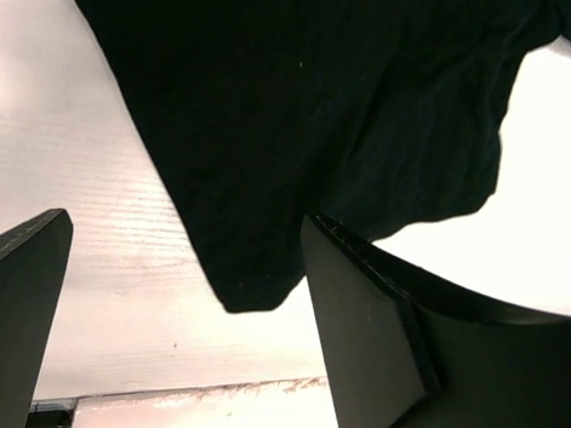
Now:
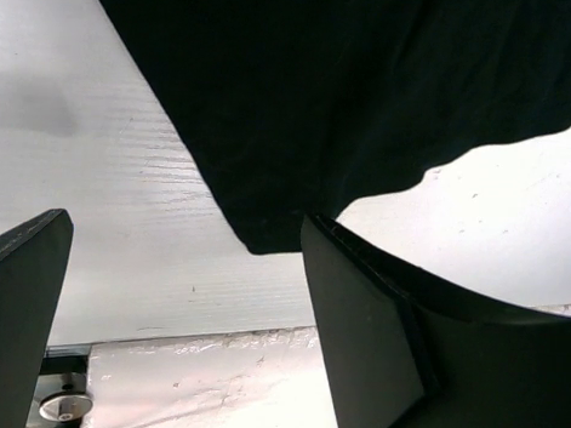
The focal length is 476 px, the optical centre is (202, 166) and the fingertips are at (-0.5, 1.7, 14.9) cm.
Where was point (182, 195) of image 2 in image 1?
[173, 261]
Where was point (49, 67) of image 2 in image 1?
[80, 157]
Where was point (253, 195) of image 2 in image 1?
[233, 262]
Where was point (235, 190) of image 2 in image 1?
[218, 257]
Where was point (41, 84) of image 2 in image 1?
[72, 169]
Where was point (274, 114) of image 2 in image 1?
[253, 197]
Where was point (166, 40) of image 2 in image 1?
[175, 139]
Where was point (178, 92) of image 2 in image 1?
[180, 178]
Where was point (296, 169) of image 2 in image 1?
[269, 240]
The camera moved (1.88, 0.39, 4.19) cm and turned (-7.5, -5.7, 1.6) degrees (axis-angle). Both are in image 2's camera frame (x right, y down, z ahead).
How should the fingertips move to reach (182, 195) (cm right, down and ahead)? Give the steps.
In image 1: (173, 261)
Lens distortion: small
Without the rotation = (173, 261) rotated by (7.5, 5.7, -1.6) degrees = (222, 198)
Disparity in x = 222 - 182 = 40 px
Pixels from centre = 222 - 202 = 20 px
Depth = (focal length × move right - pixels from centre × move ahead) / disparity = (476 × 1.88 - 20 × 4.19) / 40 = (894.88 - 83.8) / 40 = 811.08 / 40 = 20.3 cm
Right of the camera = (x - centre x) × depth / focal length = (182 - 202) × 20.3 / 476 = -0.9 cm
Down from the camera = (y - centre y) × depth / focal length = (195 - 166) × 20.3 / 476 = 1.2 cm
Offset = (right, down, depth) - fingertips = (-0.9, 1.2, 20.3) - (-0.5, 1.7, 14.9) = (-0.4, -0.5, 5.4) cm
Between the fingers? no
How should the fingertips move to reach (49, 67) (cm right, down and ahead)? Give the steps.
In image 1: (80, 157)
Lens distortion: small
Without the rotation = (80, 157) rotated by (7.5, 5.7, -1.6) degrees = (127, 98)
Disparity in x = 127 - 49 = 78 px
Pixels from centre = 127 - 202 = -75 px
Depth = (focal length × move right - pixels from centre × move ahead) / disparity = (476 × 1.88 - (-75) × 4.19) / 78 = (894.88 - (-314.25)) / 78 = 1209.13 / 78 = 15.5 cm
Right of the camera = (x - centre x) × depth / focal length = (49 - 202) × 15.5 / 476 = -5.0 cm
Down from the camera = (y - centre y) × depth / focal length = (67 - 166) × 15.5 / 476 = -3.2 cm
Offset = (right, down, depth) - fingertips = (-5.0, -3.2, 15.5) - (-0.5, 1.7, 14.9) = (-4.5, -4.9, 0.6) cm
Between the fingers? no
